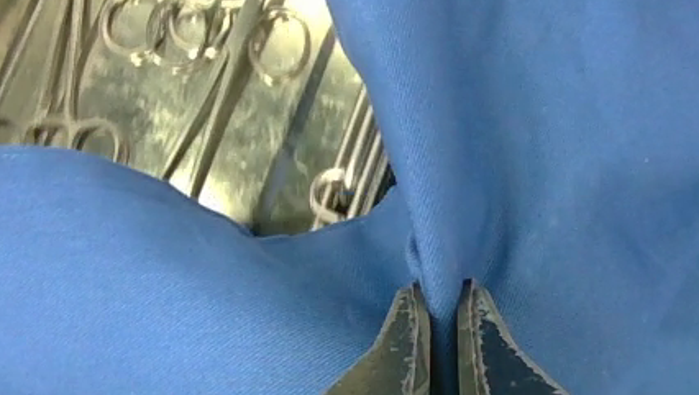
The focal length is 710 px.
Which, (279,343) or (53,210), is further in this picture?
(53,210)

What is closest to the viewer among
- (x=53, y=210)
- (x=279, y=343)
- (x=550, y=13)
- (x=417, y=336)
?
(x=417, y=336)

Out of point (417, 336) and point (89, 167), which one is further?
point (89, 167)

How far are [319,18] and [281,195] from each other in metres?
0.074

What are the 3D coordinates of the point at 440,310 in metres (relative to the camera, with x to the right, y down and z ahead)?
(0.016, 0.020, 0.125)

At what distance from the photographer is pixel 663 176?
0.225m

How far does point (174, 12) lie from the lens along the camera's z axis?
30.4 cm

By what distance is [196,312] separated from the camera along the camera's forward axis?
17.0 centimetres

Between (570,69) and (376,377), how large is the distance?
15.6cm

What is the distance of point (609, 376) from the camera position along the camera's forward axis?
0.220 metres

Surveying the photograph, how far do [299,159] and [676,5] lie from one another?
15.3 cm

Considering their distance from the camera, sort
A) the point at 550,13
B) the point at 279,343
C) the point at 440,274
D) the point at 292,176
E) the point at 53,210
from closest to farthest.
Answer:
the point at 440,274 → the point at 279,343 → the point at 53,210 → the point at 550,13 → the point at 292,176

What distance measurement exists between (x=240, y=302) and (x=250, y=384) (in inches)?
0.75

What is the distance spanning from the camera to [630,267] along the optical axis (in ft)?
0.737

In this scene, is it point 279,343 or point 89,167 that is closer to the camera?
point 279,343

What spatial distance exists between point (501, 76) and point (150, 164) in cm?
15.5

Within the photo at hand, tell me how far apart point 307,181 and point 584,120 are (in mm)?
115

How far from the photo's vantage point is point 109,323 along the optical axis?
0.177 meters

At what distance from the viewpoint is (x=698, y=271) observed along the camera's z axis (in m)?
0.234

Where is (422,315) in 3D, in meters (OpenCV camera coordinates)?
(0.013, 0.020, 0.121)

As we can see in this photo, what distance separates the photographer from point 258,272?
6.99 inches

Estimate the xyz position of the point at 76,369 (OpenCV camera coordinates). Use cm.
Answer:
(-6.5, 4.2, 18.1)

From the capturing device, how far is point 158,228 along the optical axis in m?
0.183
